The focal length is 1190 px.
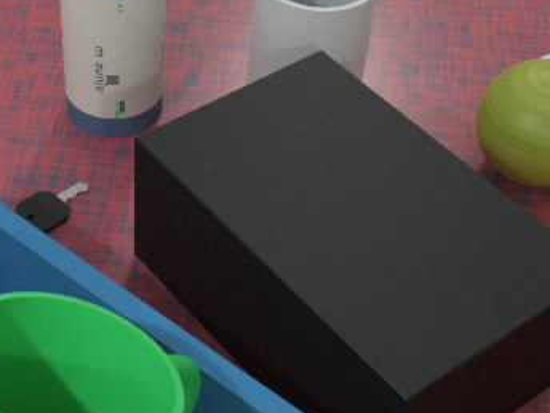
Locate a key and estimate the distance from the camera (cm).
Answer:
(50,207), 64.1 cm

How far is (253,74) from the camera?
2.239 feet

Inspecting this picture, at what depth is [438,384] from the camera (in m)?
0.486

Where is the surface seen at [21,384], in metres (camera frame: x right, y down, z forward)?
(-0.101, 0.071, 0.465)

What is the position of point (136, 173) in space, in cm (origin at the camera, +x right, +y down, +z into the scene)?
(-6.8, -1.6, 58.2)

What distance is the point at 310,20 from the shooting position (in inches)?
24.89

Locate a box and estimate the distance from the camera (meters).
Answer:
(357, 263), 0.522 meters

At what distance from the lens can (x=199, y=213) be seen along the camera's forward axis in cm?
54.8

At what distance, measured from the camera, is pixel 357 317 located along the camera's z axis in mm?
501

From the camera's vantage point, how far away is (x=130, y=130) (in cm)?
68.8

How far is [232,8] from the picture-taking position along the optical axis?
0.785 metres

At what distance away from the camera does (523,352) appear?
531 mm
